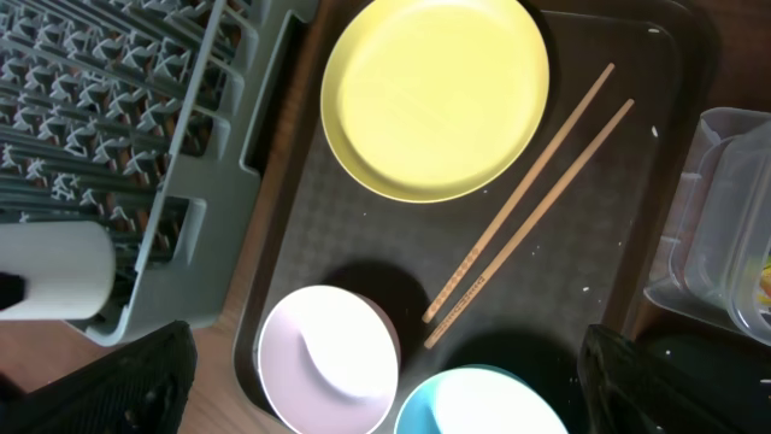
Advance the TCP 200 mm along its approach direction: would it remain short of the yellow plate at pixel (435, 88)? Yep.
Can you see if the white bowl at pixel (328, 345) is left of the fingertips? Yep.
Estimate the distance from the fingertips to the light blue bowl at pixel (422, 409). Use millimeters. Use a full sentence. The light blue bowl at pixel (422, 409) lies roughly 225 mm from the fingertips.
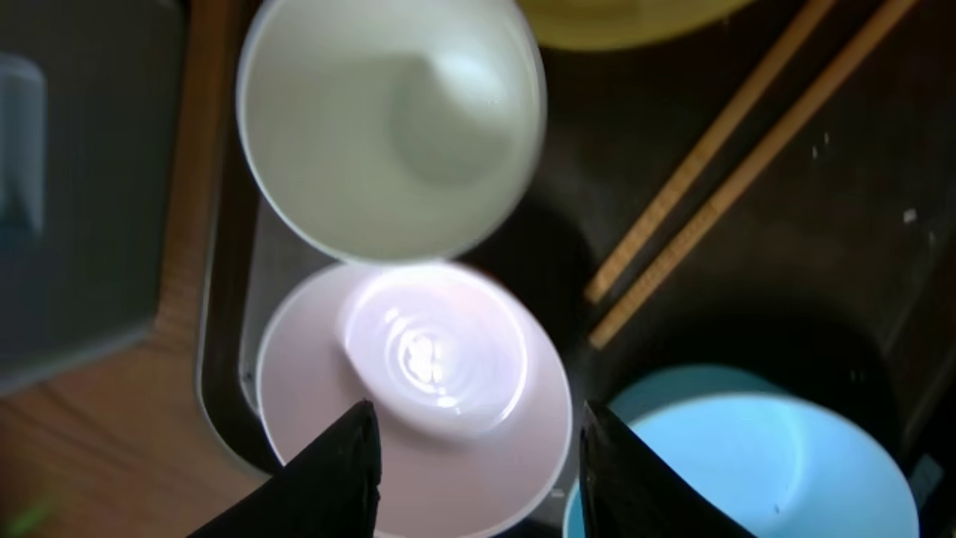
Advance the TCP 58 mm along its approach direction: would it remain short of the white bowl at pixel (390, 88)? Yep.
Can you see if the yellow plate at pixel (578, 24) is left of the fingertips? Nope.
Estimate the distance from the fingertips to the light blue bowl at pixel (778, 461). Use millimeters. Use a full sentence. The light blue bowl at pixel (778, 461) lies roughly 184 mm from the fingertips.
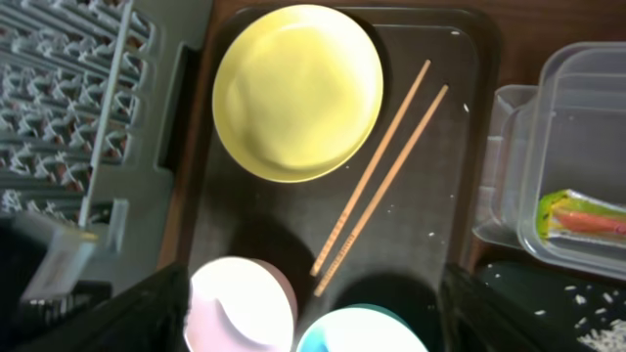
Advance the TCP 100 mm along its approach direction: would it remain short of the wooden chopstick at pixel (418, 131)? Yep.
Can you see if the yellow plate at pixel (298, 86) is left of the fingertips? Yep.
